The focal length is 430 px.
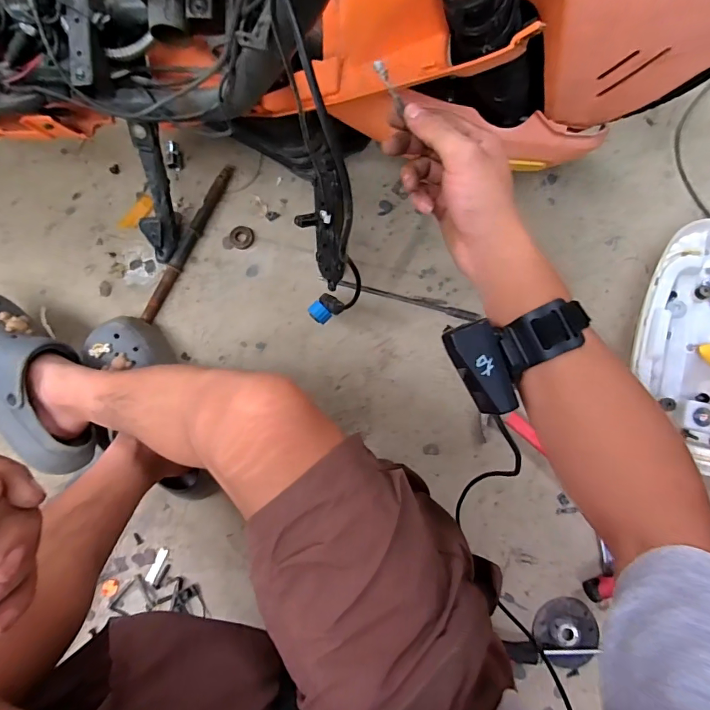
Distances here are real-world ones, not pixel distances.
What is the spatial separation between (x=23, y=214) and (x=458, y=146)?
71.1cm

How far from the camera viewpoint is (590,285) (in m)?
0.634

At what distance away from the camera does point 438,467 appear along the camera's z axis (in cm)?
60.7

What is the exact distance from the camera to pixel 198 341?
25.52 inches

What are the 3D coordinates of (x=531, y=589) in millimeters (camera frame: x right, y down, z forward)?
(248, 327, 576)

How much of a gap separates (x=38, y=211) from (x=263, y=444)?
0.633 metres

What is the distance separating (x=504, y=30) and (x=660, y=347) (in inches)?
19.24

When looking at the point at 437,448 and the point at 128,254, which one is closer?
the point at 437,448

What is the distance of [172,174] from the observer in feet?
2.241

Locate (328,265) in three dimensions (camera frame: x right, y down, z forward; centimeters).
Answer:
(-3.4, -11.9, 57.4)

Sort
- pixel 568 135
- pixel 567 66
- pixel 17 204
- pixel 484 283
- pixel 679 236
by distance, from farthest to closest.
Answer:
pixel 17 204
pixel 679 236
pixel 568 135
pixel 567 66
pixel 484 283

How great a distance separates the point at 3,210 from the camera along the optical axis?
69.8cm

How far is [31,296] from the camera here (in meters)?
0.668

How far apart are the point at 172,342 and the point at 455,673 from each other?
21.48 inches

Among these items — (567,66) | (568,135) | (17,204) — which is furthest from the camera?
(17,204)

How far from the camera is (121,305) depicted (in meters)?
0.663

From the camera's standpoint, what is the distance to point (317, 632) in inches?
12.21

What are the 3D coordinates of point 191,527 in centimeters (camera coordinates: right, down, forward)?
(-22.7, 24.3, 61.0)

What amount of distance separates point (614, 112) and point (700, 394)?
0.432 meters

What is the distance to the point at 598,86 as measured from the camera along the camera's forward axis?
0.367 metres

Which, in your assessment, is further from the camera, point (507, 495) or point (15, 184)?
point (15, 184)

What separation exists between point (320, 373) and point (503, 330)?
0.364 m

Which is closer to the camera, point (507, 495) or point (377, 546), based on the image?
point (377, 546)
